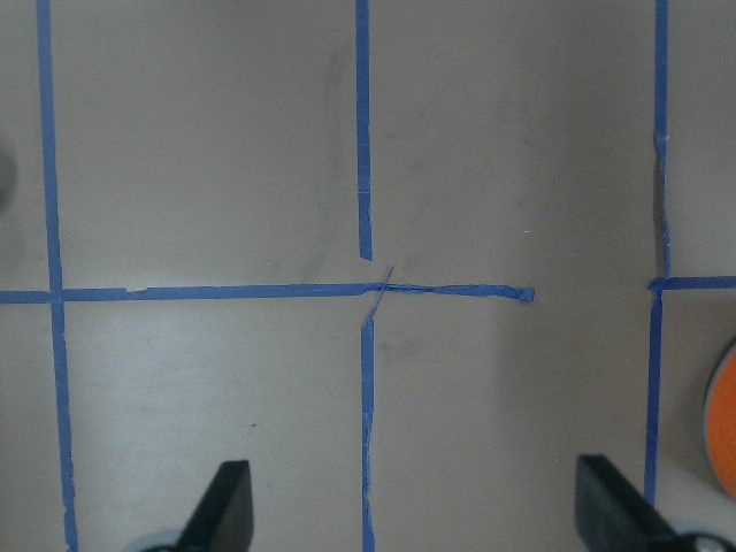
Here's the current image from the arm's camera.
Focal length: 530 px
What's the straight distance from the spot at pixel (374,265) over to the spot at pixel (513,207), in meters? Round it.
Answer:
0.12
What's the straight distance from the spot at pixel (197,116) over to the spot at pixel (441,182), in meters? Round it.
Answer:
0.20
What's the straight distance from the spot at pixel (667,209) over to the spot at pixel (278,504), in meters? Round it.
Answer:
0.40
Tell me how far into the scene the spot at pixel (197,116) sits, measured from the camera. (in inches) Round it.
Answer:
16
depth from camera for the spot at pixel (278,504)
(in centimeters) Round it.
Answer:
44
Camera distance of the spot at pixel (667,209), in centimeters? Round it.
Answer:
44
